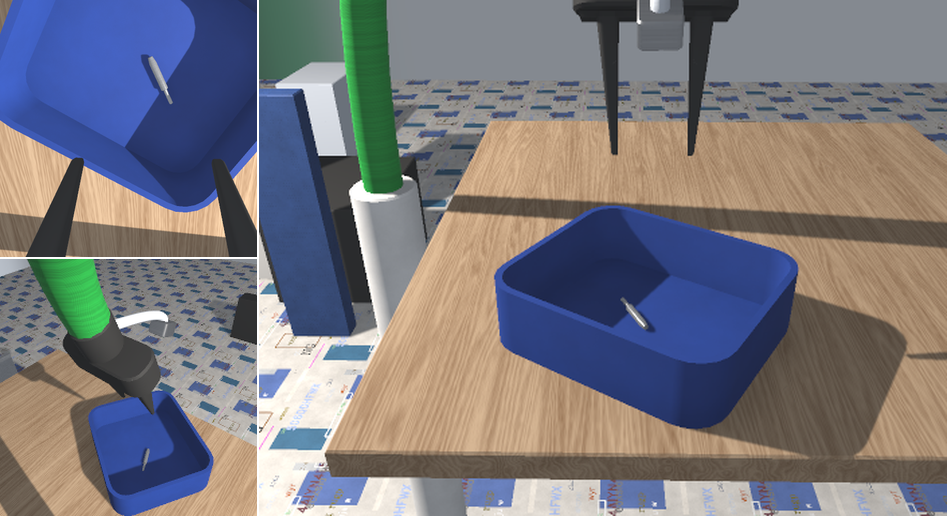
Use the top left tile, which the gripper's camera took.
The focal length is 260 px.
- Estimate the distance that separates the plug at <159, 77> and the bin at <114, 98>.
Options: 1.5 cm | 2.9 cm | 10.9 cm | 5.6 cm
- 5.6 cm
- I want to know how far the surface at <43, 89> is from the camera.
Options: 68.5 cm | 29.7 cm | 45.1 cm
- 29.7 cm
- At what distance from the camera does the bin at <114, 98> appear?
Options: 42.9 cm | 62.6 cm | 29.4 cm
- 29.4 cm
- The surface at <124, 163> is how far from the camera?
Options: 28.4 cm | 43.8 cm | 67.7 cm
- 28.4 cm
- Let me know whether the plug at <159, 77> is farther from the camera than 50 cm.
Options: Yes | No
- No
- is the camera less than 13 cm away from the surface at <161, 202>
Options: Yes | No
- No
